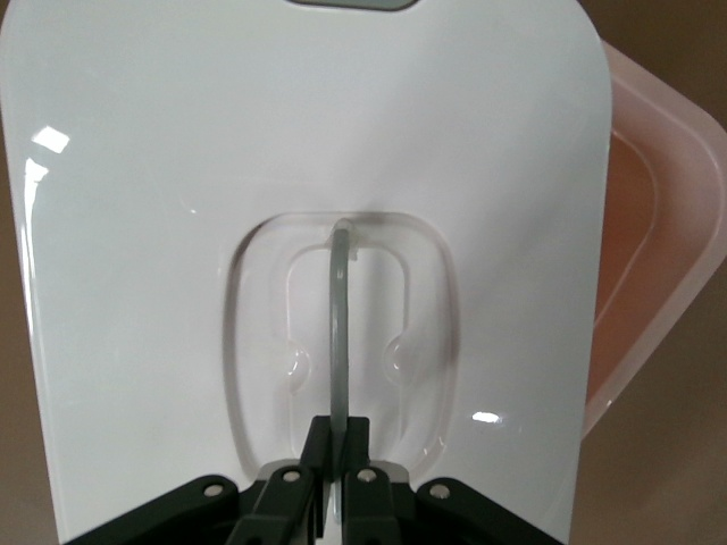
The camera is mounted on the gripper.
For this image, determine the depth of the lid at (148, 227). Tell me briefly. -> The lid at (148, 227) sits about 6.3 inches away.
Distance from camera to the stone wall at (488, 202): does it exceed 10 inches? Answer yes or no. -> I don't see the stone wall anywhere in the frame.
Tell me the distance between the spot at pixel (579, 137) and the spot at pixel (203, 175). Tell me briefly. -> That's roughly 5.7 inches.
